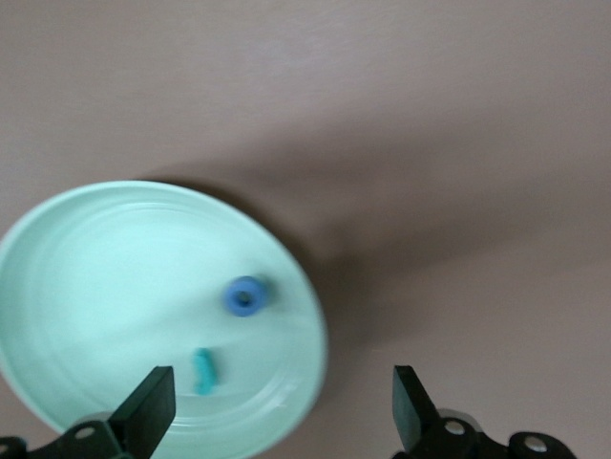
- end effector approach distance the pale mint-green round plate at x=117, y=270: 6.2 centimeters
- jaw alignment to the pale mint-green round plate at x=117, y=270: Left: 10.5 centimeters, up: 3.5 centimeters
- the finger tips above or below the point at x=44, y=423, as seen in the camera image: Above
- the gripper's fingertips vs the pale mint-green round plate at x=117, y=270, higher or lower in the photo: Lower
